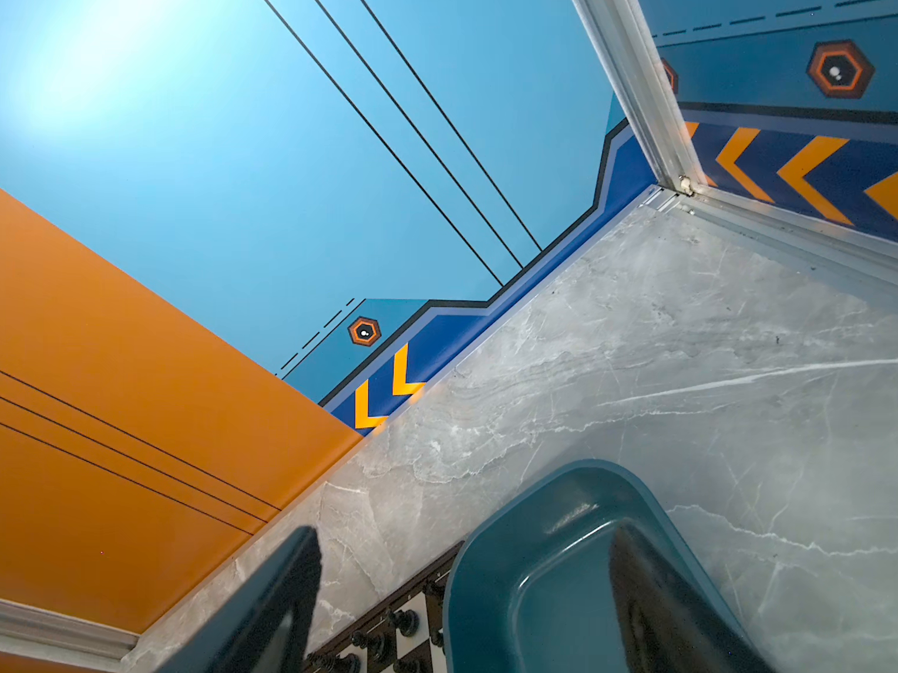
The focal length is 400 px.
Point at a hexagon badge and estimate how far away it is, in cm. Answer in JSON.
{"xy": [841, 70], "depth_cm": 28.3}
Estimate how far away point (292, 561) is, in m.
0.081
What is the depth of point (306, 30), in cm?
40.1
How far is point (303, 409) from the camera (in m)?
0.603
